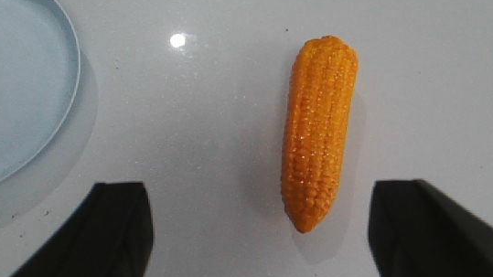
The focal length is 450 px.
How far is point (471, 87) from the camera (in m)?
0.347
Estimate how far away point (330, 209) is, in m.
0.312
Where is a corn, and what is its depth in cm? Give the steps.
Location: (317, 130)
Endpoints: (299, 230), (330, 36)
Span in the image = √((330 − 299)² + (230 − 36)²) = 196 px
True span ≈ 13.6 cm
Depth = focal length × true span / span in the image = 450 × 13.6 / 196 = 31.2 cm
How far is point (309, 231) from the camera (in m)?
0.292
